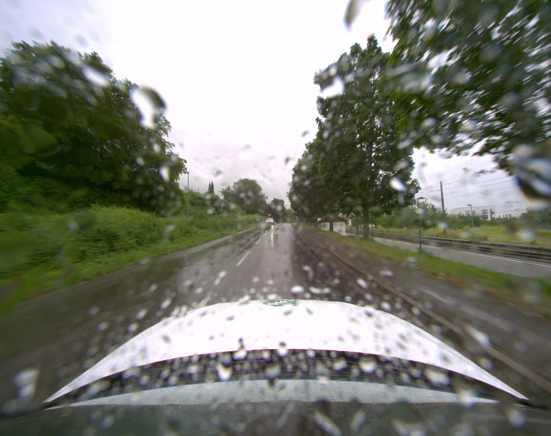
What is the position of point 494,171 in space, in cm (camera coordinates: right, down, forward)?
(539, -113, 525)

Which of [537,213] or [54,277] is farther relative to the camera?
[537,213]

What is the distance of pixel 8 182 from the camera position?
33.5 feet

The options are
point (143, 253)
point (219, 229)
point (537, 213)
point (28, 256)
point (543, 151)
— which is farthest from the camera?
point (537, 213)

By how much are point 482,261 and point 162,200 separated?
2607cm

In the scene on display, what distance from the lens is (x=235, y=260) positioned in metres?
7.98

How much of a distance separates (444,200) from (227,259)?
38093 millimetres

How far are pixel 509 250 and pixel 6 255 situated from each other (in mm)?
31131

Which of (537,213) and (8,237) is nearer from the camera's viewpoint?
(8,237)

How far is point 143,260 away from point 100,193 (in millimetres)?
12720

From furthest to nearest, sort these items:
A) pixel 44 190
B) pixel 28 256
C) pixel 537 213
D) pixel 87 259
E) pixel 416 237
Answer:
pixel 537 213 > pixel 416 237 > pixel 44 190 > pixel 87 259 > pixel 28 256

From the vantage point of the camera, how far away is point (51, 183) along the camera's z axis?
14.4 m

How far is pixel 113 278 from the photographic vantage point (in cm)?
639

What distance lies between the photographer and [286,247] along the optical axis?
11.1 meters

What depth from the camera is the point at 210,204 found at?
4080cm

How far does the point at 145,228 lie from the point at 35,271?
5188mm

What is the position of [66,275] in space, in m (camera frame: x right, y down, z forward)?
(-5.05, 1.36, 5.26)

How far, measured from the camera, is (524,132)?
4.57 metres

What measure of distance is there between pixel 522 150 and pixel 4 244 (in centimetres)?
1171

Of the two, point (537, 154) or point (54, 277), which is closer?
point (537, 154)

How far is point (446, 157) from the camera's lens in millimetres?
6039

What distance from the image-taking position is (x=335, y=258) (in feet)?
26.9

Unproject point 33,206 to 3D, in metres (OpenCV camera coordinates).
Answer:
(-14.18, -0.68, 12.77)
